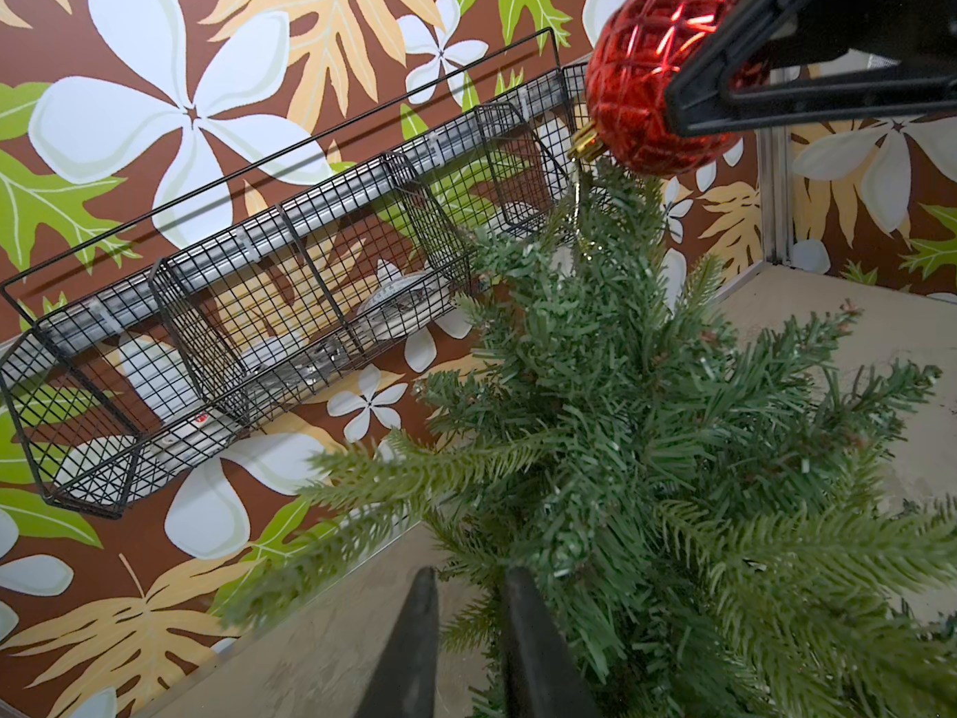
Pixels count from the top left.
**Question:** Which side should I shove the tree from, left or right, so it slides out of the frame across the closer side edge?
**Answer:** left

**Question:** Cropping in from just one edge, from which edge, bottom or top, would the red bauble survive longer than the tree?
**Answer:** bottom

